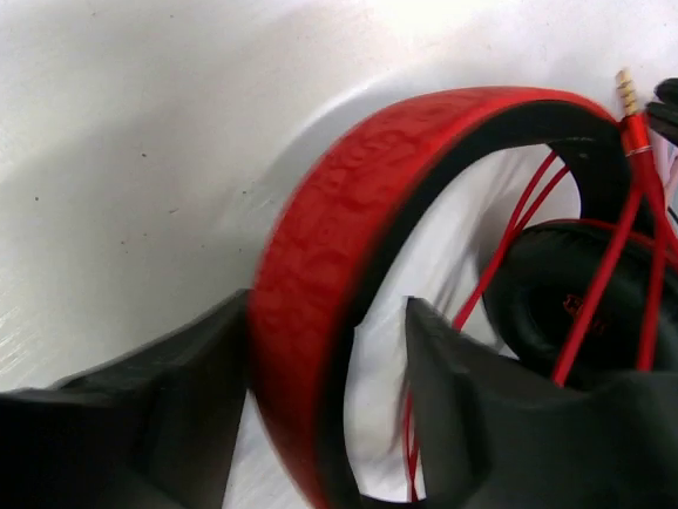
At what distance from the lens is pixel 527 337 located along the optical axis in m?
0.204

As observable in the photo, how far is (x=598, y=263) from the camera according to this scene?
0.167 m

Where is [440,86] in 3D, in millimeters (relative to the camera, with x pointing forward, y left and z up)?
(184, -41, 68)

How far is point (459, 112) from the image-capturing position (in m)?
0.113

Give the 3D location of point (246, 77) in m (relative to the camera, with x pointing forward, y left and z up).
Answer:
(0.143, 0.029, 0.055)

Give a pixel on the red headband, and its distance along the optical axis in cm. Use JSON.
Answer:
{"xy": [360, 167], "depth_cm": 11.4}

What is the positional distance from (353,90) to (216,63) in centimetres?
4.9

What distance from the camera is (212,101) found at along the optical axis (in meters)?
0.139

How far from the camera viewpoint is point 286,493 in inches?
7.14

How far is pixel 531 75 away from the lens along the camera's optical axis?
0.211 metres

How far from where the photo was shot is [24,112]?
11.6cm

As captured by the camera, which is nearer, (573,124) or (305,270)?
(305,270)

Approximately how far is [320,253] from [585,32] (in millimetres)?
206

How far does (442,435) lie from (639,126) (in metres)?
0.117

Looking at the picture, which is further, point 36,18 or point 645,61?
point 645,61

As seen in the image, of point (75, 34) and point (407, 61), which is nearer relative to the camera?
point (75, 34)

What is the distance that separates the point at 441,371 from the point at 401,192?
1.55 inches

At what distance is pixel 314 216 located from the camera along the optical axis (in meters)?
0.115

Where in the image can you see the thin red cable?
[595, 284]
